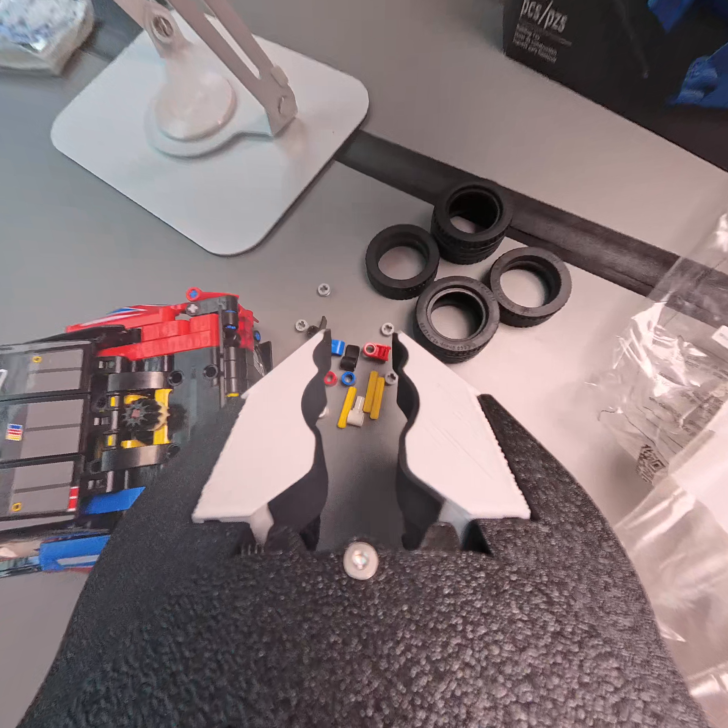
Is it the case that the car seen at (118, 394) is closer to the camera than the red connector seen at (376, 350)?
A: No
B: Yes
B: Yes
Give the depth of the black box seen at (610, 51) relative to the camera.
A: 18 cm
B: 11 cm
A: 18 cm
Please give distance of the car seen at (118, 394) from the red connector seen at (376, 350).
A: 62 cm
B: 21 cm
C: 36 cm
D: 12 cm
D: 12 cm
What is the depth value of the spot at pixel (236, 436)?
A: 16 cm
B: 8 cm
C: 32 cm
B: 8 cm
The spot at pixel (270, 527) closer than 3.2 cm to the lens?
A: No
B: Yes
A: No
